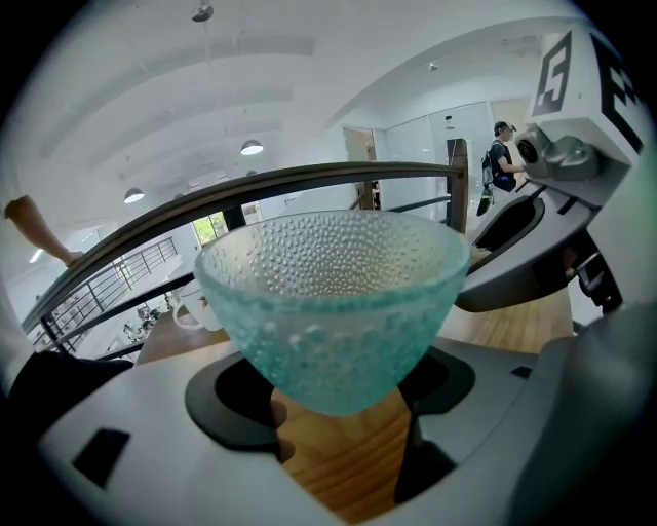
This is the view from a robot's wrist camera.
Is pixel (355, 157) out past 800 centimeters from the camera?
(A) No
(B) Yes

A

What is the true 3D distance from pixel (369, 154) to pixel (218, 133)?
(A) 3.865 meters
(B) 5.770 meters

A

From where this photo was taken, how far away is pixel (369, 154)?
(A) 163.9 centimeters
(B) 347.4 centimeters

B

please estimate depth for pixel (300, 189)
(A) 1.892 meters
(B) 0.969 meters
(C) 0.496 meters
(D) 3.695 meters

C

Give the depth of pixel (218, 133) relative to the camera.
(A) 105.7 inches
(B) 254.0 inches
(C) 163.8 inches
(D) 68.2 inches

A

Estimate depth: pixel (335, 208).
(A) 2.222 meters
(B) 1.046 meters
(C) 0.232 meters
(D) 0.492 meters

A

